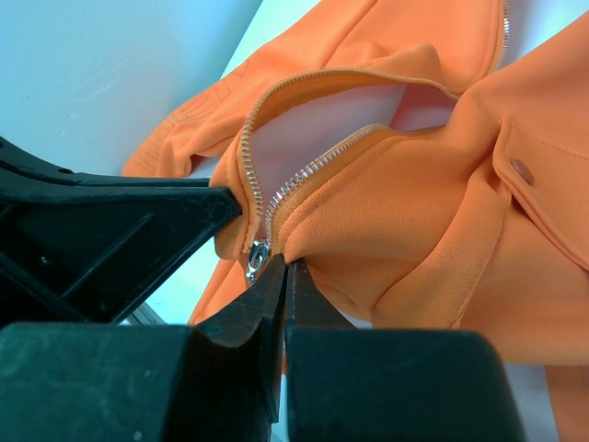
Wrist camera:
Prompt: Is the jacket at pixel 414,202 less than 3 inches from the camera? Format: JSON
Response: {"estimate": false}

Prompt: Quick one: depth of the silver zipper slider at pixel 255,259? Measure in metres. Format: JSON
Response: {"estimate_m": 0.160}

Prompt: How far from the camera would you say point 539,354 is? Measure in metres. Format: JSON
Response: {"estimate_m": 0.174}

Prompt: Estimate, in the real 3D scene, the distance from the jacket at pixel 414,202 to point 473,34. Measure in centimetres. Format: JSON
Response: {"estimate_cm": 23.1}

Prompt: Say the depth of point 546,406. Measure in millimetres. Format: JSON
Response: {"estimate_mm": 204}

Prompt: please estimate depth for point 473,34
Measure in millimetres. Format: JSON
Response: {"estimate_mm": 309}

